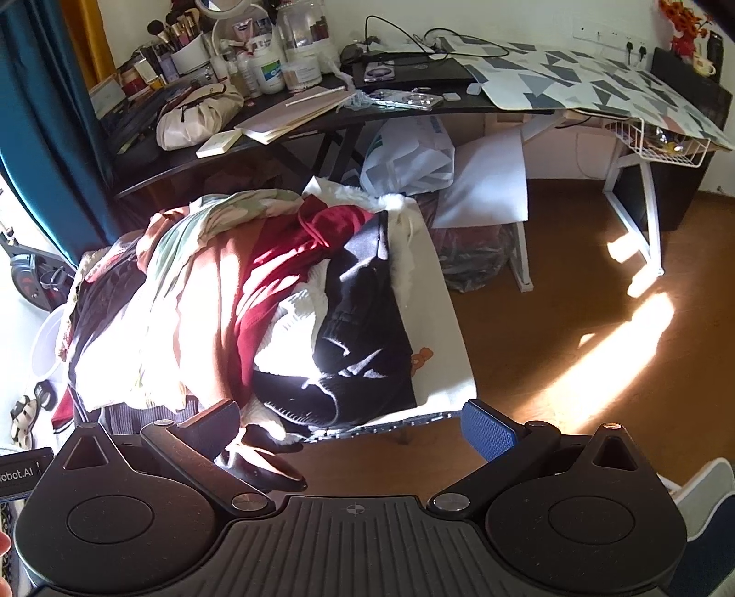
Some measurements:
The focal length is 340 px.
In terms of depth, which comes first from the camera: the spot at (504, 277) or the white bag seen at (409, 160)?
the white bag seen at (409, 160)
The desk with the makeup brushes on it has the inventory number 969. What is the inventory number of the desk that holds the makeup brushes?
969
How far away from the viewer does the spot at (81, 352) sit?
approx. 0.509 m
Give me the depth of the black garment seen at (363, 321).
approx. 0.453 m
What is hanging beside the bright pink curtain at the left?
The curtain is teal, not pink; a yellow one hangs beside it.
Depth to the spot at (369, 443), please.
approx. 0.973 m
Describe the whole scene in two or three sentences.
A dark gripper reaches into a sunlit room, where a heap of clothes in several colours lies on a pale surface. Behind it, a cluttered dark desk holds bottles, brushes and a pouch, beside a surface with a geometric pattern. Teal and yellow curtains hang on the left, and sunlight falls on the brown floor.
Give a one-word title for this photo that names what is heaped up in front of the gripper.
Laundry
